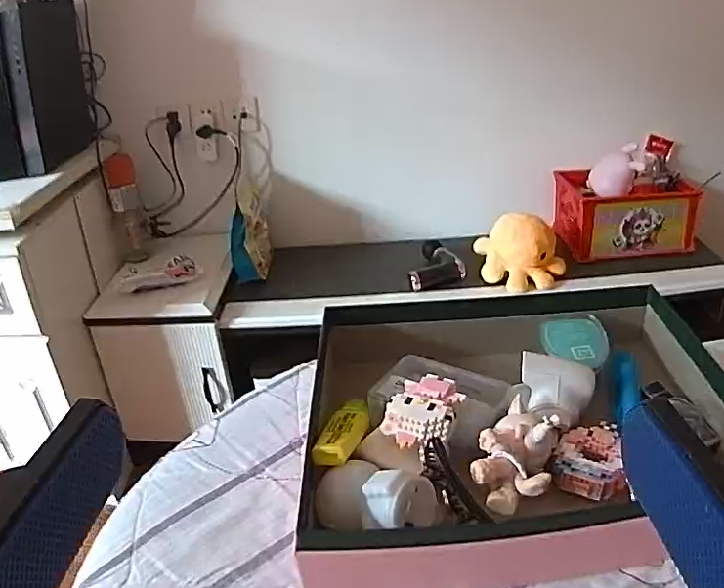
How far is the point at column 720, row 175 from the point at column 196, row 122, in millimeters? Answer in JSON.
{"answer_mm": 1435}
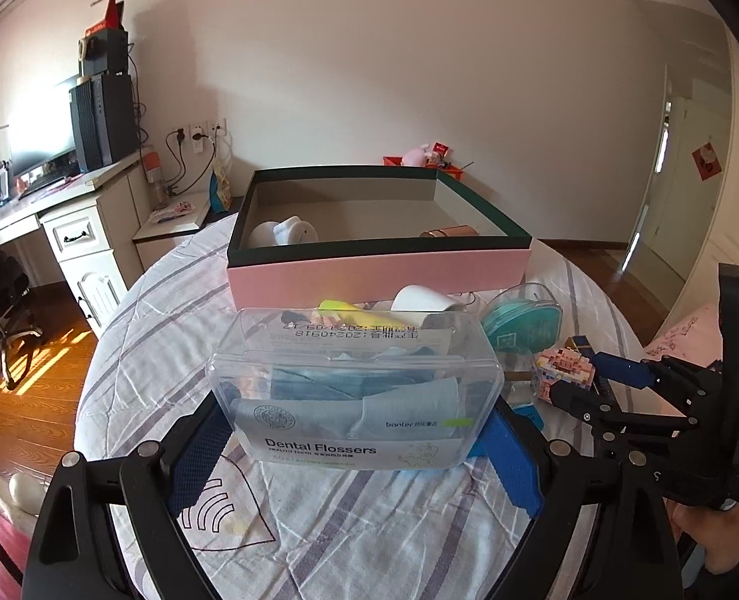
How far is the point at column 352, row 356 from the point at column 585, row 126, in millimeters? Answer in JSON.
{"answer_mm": 2407}
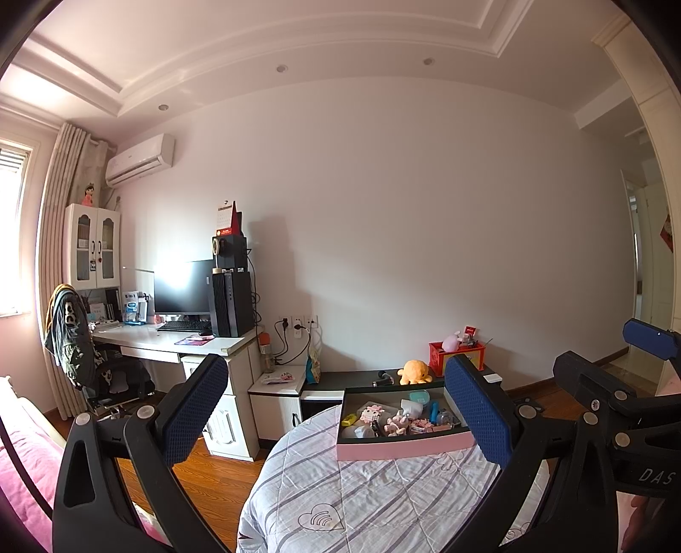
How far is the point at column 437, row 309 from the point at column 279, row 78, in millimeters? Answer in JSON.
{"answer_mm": 2077}
